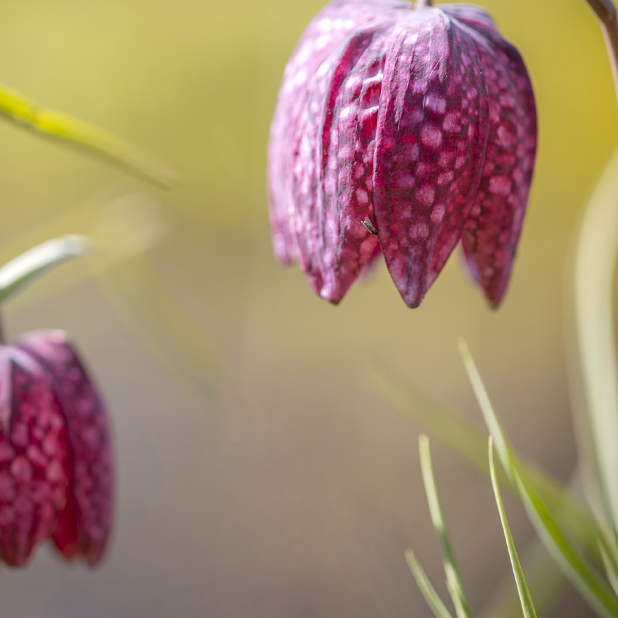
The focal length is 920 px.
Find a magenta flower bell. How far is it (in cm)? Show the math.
Position in the image: (400, 148)
Edges: (407, 305), (420, 8)
Size in the image = √((420 - 407)² + (305 - 8)²) = 297 px
Actual size ≈ 3.6 cm
Depth = focal length · actual size / size in the image = 920 · 3.6 / 297 = 11.2 cm
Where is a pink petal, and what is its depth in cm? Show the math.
Position in the image: (501, 157)
Edges: (490, 19), (494, 306)
Size in the image = √((494 - 490)² + (306 - 19)²) = 287 px
Actual size ≈ 3.6 cm
Depth = focal length · actual size / size in the image = 920 · 3.6 / 287 = 11.5 cm
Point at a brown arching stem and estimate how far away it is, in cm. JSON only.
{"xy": [617, 80], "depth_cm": 11.4}
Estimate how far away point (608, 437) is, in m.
0.16
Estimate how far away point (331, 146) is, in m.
0.11
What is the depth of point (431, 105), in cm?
10.8
